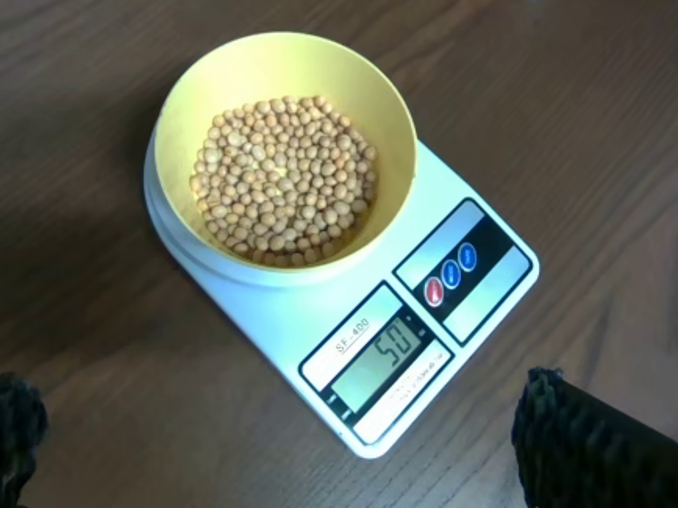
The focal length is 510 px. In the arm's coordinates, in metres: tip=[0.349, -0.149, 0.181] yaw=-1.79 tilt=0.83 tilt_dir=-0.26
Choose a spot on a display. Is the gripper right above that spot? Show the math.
Display: pixel (396, 344)
Going straight down, the gripper lands at: (265, 420)
Offset right in the image: about 0.069 m
Offset up in the image: about 0.038 m
Image right, in the arm's axes = (cos(yaw), sin(yaw)) = (cos(-1.79), sin(-1.79)) = (-0.217, -0.976)
Image up, in the arm's axes = (-sin(yaw), cos(yaw)) = (0.976, -0.217)
Move = offset right * image right + offset up * image up = 0.069 * (-0.217, -0.976) + 0.038 * (0.976, -0.217) = (0.022, -0.076) m
Target = tip + move = (0.349, -0.149) + (0.022, -0.076) = (0.371, -0.225) m
Distance to move = sqrt(0.022^2 + (-0.076)^2) = 0.079 m
Lined up (within 0.02 m)? 0.079 >= 0.02, so no
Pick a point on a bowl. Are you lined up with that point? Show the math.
Bowl: pixel (271, 64)
Going straight down, the gripper lands at: (265, 420)
Offset right in the image: about -0.003 m
Offset up in the image: about 0.174 m
Image right, in the arm's axes = (cos(yaw), sin(yaw)) = (cos(-1.79), sin(-1.79)) = (-0.217, -0.976)
Image up, in the arm's axes = (-sin(yaw), cos(yaw)) = (0.976, -0.217)
Move = offset right * image right + offset up * image up = -0.003 * (-0.217, -0.976) + 0.174 * (0.976, -0.217) = (0.170, -0.035) m
Target = tip + move = (0.349, -0.149) + (0.170, -0.035) = (0.519, -0.184) m
Distance to move = sqrt(0.170^2 + (-0.035)^2) = 0.174 m
Lined up (within 0.02 m)? 0.174 >= 0.02, so no
